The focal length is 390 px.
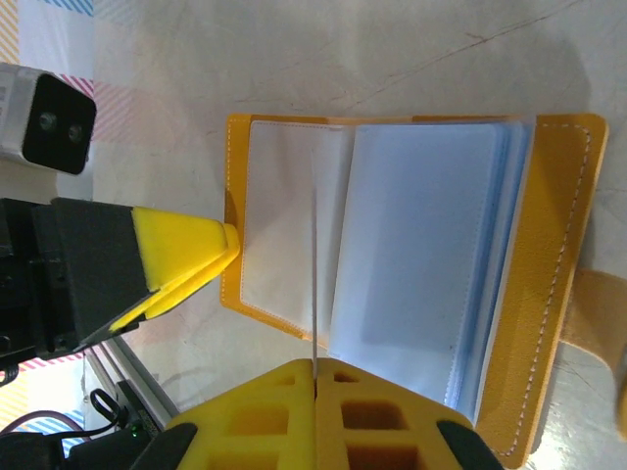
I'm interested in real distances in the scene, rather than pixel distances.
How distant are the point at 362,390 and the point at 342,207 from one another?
9.2 cm

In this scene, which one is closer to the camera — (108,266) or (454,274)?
(454,274)

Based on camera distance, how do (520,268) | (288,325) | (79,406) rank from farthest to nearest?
(79,406) > (288,325) > (520,268)

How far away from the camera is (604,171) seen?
3.95 inches

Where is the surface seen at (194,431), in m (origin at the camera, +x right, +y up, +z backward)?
(-0.018, -0.031, -0.061)

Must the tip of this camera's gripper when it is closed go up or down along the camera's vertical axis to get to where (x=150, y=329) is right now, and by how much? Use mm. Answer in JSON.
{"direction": "down", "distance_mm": 55}

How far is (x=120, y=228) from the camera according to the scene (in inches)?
6.02

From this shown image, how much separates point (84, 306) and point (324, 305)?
0.10 m

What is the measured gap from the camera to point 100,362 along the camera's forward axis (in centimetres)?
52.7

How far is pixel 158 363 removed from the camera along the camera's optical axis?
35.8cm

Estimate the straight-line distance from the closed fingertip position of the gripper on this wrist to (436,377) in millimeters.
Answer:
54

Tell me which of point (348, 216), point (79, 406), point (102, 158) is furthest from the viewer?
point (79, 406)

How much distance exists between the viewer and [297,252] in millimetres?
176

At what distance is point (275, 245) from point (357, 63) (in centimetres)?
8.9

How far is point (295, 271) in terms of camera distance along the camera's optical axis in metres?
0.18

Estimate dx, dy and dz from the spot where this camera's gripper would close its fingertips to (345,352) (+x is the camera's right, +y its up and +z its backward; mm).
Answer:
(13, -12, -65)

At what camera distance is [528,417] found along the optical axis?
4.43 inches

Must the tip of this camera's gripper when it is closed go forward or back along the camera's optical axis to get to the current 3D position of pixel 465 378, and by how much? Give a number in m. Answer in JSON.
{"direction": "forward", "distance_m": 0.028}

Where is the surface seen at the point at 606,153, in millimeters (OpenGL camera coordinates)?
(78, 22, -100)

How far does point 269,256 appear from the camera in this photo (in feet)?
0.62

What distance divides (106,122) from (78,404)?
46.9cm

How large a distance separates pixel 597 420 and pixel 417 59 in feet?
0.42

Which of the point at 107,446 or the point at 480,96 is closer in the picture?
the point at 480,96

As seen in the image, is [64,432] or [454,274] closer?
[454,274]

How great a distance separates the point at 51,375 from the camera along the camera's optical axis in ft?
1.97

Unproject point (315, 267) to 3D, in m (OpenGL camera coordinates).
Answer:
(0.003, -0.013, -0.160)

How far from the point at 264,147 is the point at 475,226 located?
0.353 ft
